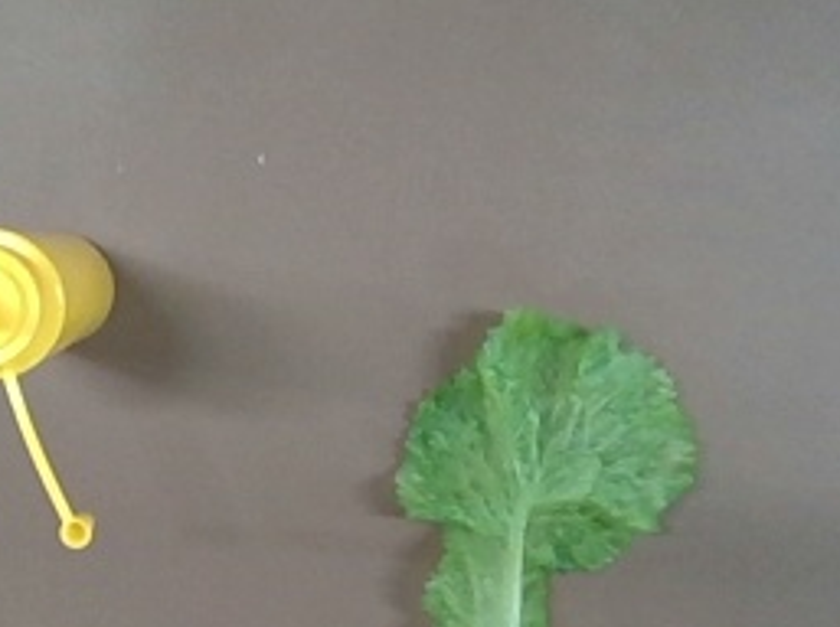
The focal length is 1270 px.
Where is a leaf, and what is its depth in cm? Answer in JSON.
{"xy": [550, 452], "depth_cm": 52.7}
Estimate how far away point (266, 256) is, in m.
0.536
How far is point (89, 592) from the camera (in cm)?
55.6
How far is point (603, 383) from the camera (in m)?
0.529
